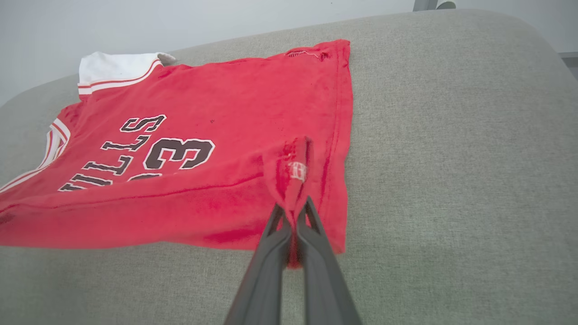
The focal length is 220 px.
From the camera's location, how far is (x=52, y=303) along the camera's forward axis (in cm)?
22.5

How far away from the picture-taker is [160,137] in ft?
0.83

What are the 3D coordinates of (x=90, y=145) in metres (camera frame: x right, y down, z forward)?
(-0.244, -0.020, 0.269)

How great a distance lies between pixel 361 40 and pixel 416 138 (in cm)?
16.8

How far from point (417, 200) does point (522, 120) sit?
5.25 inches

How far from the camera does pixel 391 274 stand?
0.17m

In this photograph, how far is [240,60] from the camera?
0.978ft

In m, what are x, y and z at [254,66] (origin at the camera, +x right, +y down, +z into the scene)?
(-0.043, -0.122, 0.285)

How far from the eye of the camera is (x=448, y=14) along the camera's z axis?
299mm

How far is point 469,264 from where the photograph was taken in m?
0.16

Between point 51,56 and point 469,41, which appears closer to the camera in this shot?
point 469,41

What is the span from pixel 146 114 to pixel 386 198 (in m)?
0.29

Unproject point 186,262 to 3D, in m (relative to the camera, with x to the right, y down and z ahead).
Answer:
(-0.094, 0.093, 0.204)

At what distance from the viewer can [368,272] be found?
0.554 ft

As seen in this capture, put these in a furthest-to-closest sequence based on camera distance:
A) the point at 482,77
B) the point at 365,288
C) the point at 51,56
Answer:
the point at 51,56, the point at 482,77, the point at 365,288

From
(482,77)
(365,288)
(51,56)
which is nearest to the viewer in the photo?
(365,288)

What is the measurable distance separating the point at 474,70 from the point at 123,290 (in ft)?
1.41

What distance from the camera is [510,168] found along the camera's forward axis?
18.0 centimetres

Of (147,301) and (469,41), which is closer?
(147,301)

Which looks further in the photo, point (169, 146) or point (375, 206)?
point (169, 146)

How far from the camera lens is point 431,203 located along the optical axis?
179 mm

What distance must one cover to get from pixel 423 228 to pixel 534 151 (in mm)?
123

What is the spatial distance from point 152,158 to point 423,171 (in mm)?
268
